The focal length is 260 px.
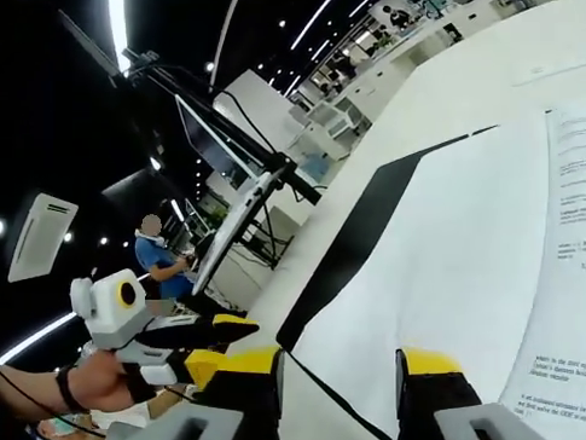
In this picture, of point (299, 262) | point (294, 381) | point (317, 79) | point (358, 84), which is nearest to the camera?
point (294, 381)

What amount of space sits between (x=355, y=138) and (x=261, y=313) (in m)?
3.137

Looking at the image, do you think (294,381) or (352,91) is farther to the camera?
(352,91)

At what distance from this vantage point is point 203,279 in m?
0.436

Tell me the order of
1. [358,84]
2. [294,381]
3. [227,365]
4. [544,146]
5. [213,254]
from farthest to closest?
[358,84], [213,254], [294,381], [544,146], [227,365]

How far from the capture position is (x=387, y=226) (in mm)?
272

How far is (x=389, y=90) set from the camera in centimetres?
215.0

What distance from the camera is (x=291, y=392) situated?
21.8cm

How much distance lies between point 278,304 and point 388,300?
0.237 metres

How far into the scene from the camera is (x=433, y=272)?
6.62 inches

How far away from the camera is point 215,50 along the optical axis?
3186 mm

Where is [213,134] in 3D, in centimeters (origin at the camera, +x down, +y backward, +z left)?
(-15.5, -43.2, 14.8)

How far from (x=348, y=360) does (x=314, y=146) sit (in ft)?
13.003

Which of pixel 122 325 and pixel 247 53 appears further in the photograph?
pixel 247 53

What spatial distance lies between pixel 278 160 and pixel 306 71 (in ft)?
17.403

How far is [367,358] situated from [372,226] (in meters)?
0.175

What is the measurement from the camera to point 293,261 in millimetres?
462

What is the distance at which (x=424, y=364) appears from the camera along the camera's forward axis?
0.076 meters

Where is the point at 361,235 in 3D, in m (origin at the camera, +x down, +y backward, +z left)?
(0.019, -0.313, -0.086)

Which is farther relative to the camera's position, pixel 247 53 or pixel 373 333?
pixel 247 53

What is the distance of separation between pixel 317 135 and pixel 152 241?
2.522 metres

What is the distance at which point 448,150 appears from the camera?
0.854 feet

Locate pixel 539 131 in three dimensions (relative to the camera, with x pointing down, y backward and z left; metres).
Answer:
(-0.088, -0.136, -0.211)
